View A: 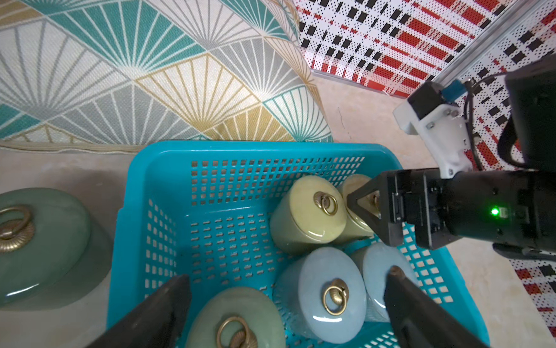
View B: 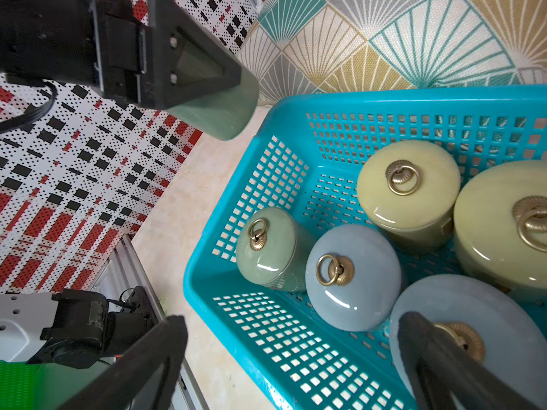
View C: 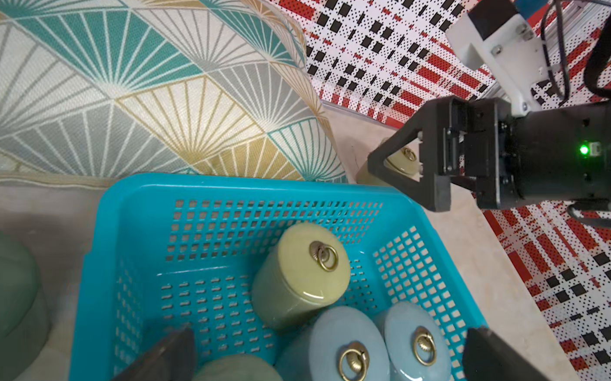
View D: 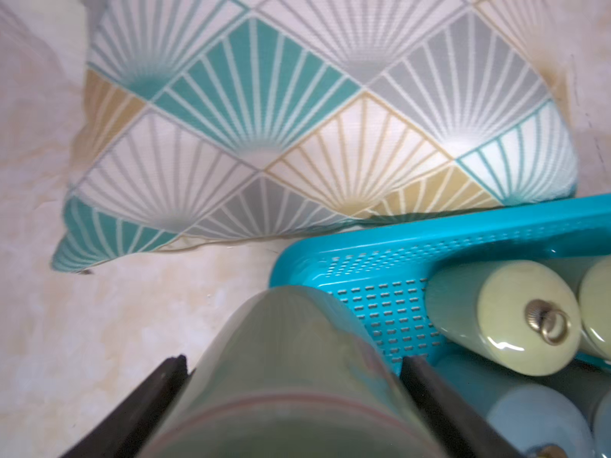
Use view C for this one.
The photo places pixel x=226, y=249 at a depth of 32.3 cm.
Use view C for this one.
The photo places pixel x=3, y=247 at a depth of 19.3 cm.
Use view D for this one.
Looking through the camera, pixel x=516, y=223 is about 19.5 cm away.
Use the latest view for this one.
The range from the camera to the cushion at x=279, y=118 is 14.9 cm.
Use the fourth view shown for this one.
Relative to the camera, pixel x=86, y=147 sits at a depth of 15.1 cm.
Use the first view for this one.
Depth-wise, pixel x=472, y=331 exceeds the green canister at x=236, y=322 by 6.8 cm.
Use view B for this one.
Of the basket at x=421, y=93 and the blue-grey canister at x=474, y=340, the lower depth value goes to the blue-grey canister.
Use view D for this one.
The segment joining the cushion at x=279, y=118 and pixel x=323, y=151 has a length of 3.2 cm.
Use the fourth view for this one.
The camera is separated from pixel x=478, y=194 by 18.8 cm.
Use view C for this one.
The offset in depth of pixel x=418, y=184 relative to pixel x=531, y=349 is -29.4 cm.
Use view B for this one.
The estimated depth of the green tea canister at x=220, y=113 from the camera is 20.7 cm.
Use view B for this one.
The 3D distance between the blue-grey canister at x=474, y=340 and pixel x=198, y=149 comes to 62.8 cm.
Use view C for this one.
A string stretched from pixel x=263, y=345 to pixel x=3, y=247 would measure 21.6 cm.
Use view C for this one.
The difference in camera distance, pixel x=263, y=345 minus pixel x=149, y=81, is 6.5 cm.
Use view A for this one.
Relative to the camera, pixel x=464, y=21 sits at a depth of 53.4 cm.
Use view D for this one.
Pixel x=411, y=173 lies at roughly 17.3 cm from the camera.
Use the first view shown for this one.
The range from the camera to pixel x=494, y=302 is 40.5 cm.
